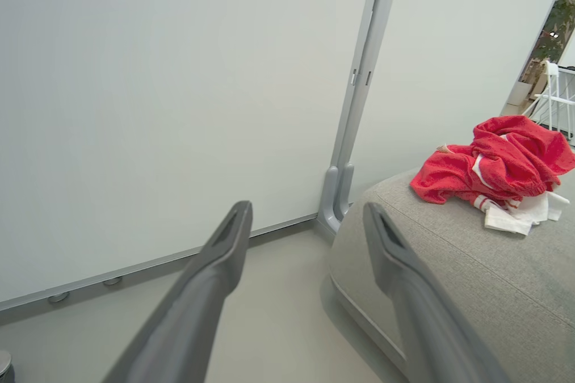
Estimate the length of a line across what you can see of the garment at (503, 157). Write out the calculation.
True size ~ 16.7 cm
Edges: (482, 210), (521, 116)
Apparent size = sqrt((521 - 482)**2 + (210 - 116)**2) = 102 px
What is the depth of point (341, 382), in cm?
52.0
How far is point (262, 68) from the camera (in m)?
0.542
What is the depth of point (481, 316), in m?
0.357
